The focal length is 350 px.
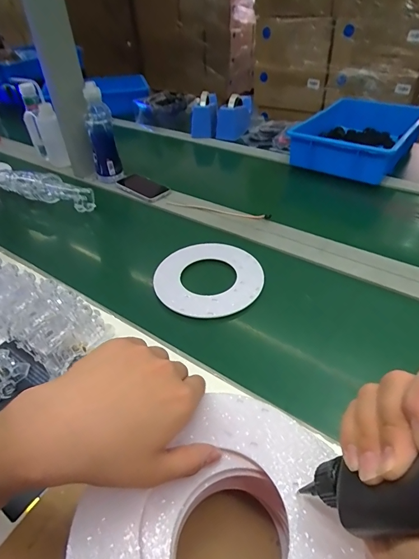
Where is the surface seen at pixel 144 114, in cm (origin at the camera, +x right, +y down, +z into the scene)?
(-23.3, -59.3, 124.6)

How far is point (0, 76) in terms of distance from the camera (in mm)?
1375

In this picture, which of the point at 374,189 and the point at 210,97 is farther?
the point at 210,97

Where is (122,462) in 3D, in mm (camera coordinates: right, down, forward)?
(-54, 114, 217)

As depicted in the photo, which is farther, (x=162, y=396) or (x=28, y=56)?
(x=28, y=56)

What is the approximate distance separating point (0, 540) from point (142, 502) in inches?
8.15

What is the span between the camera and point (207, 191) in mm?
1306

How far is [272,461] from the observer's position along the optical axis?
0.271 meters

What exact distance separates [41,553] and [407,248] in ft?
3.492

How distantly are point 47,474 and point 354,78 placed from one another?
78.84 inches

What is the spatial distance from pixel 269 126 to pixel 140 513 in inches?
44.23

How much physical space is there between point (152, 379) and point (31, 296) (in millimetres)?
332

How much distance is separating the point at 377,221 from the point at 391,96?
102.8 cm

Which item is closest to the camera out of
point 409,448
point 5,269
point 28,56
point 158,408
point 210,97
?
point 409,448

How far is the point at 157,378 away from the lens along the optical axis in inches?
9.37

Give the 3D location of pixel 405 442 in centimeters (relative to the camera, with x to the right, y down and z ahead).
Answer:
(9.3, 7.7, 16.4)

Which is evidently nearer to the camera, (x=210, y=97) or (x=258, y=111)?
(x=210, y=97)

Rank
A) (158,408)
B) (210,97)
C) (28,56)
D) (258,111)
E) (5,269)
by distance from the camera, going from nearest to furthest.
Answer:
(158,408)
(5,269)
(210,97)
(28,56)
(258,111)

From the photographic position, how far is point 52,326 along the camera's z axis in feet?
1.395

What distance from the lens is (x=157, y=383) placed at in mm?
236

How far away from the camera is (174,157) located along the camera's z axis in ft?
4.029

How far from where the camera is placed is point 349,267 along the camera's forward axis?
64.3 cm

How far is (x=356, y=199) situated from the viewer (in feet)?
3.280
